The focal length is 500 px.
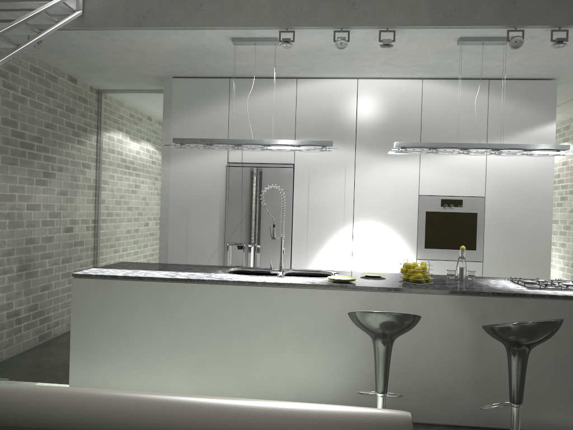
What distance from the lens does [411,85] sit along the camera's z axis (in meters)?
5.41

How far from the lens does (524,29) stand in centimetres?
393

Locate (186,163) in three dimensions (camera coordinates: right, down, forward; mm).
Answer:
(-1138, -590, 5654)

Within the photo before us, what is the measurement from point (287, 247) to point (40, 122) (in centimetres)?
292

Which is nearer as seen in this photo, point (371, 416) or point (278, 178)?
point (371, 416)

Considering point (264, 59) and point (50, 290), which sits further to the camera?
point (50, 290)

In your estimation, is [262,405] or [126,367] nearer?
[262,405]

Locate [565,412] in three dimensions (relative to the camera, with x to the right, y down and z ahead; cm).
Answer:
(195, 138, 346)

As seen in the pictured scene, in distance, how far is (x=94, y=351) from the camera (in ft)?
12.4

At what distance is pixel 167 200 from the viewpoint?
5677 millimetres

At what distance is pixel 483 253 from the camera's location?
5.35 meters

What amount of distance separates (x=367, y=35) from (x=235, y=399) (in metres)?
3.22

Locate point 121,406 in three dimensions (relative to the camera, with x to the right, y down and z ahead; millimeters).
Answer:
(-686, 792, 2058)

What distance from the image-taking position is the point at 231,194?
5567mm

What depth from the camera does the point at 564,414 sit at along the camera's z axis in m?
3.47

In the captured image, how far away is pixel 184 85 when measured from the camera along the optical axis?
5652 mm

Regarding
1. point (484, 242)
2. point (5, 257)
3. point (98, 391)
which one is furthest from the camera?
point (484, 242)

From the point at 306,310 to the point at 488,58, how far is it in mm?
2982

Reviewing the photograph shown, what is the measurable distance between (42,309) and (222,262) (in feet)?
6.49

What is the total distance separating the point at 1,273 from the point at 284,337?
9.40ft

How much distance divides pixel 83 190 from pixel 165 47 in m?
2.37

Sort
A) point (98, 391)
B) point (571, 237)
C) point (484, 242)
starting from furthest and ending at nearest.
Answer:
point (571, 237) → point (484, 242) → point (98, 391)

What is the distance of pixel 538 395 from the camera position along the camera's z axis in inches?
137
